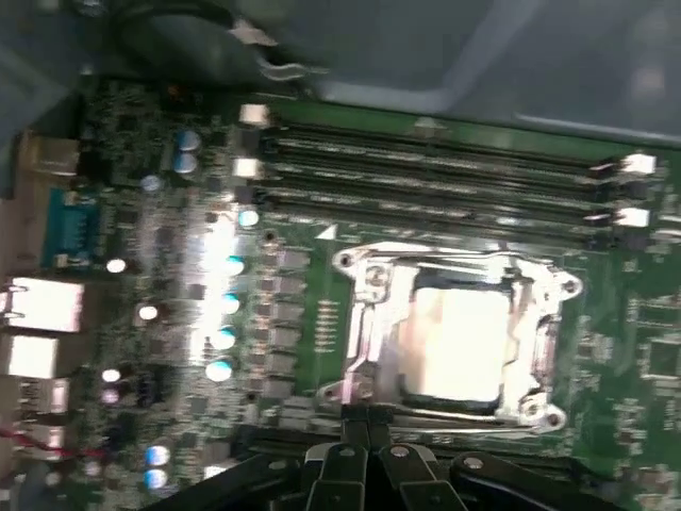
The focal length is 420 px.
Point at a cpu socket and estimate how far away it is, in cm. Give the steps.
Pixel: (452, 335)
Opposite edges: (349, 326), (554, 350)
Size in pixels = √((554 − 349)² + (350 − 326)²) = 206 px
Actual size ≈ 8.6 cm
Distance from the camera = focal length × actual size / size in pixels = 420 × 8.6 / 206 = 17.5 cm
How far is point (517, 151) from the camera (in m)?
0.175
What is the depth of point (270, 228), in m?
0.174
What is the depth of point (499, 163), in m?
0.175
